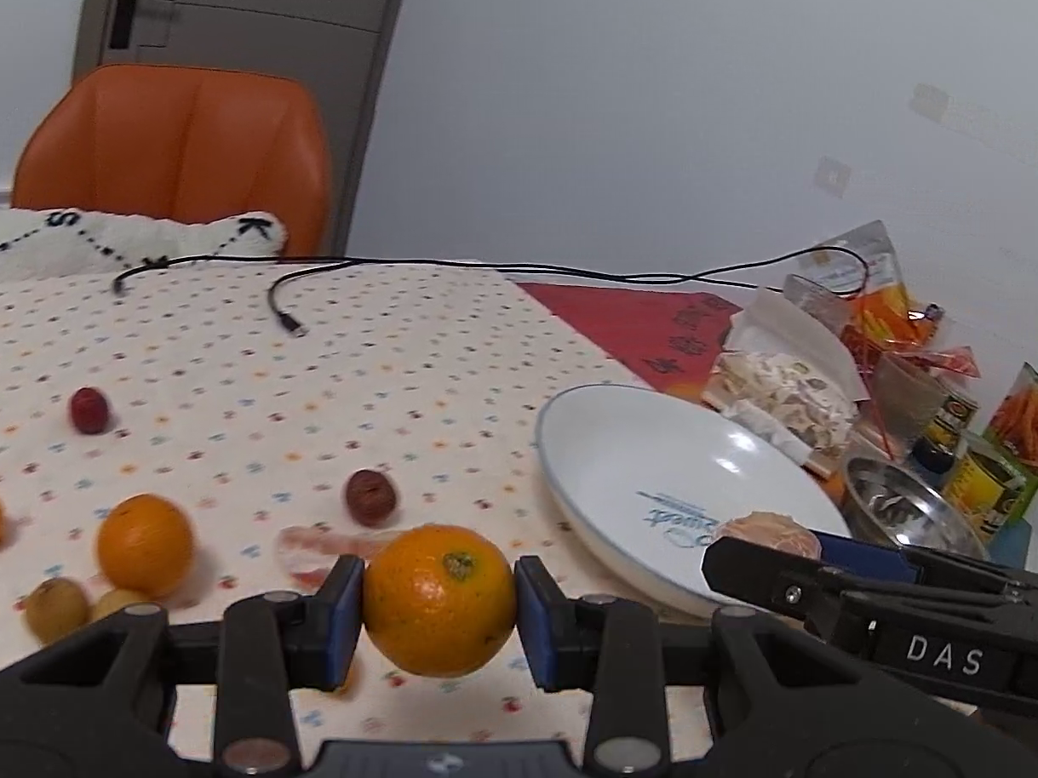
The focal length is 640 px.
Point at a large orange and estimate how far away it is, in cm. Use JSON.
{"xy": [441, 587], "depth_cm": 13.3}
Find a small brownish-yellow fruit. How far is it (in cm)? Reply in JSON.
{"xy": [58, 606], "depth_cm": 18.6}
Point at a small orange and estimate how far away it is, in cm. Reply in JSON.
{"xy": [143, 545], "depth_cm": 21.3}
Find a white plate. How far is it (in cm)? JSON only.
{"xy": [645, 471], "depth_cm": 39.2}
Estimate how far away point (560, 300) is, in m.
0.684
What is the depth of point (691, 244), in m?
0.995
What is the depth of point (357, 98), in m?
1.699
